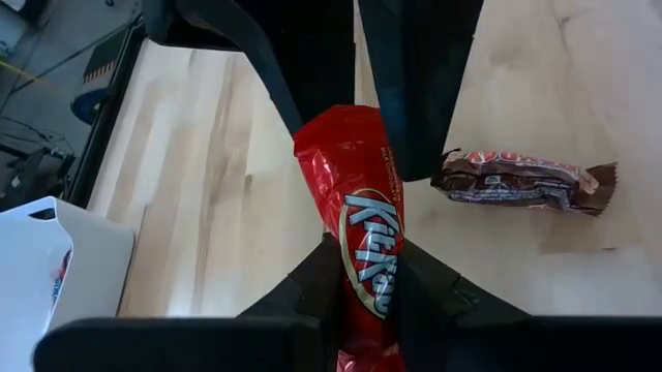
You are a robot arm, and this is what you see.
Q1. what's the gap in depth from the point at (448, 290) to the point at (57, 65)
Reply in plain English.
A1. About 368.5 cm.

Q2. What's the distance between the point at (448, 290) and the red KitKat bar located at (364, 243)? Reply in plain English.
A2. Around 2.4 cm.

Q3. Give the depth of the point at (245, 118) relative to the camera. Reply in plain English.
A3. Depth: 34.4 cm.

Q4. i need the depth for the point at (563, 223)
Reply in plain English.
A4. That's 17.9 cm.

Q5. farther from camera: the point at (88, 353) or the red KitKat bar located at (364, 243)? Reply in plain English.
A5. The farther one is the red KitKat bar located at (364, 243).

Q6. Compared with the point at (237, 175), is the point at (206, 355) farther from the camera?
A6. No

